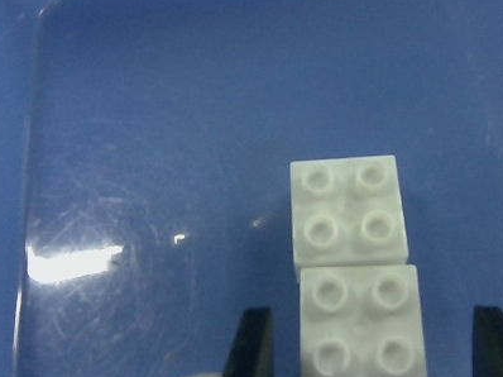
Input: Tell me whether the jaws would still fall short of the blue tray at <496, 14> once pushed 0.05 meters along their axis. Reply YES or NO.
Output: YES
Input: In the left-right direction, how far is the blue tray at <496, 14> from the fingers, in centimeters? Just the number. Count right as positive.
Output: 5.4
